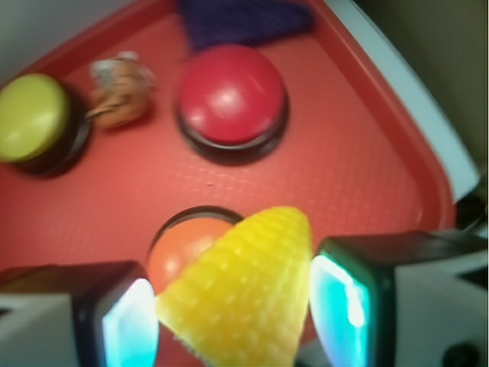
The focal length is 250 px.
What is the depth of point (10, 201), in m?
0.202
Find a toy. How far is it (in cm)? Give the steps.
Pixel: (121, 99)
Endpoints: (98, 88), (149, 93)
Apparent size = √((149 − 98)² + (93 − 88)²) = 51 px
Physical size ≈ 3.8 cm
Depth = focal length × physical size / apparent size = 250 × 3.8 / 51 = 18.6 cm
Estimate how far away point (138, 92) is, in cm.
18.3
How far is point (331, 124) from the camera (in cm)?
20.2
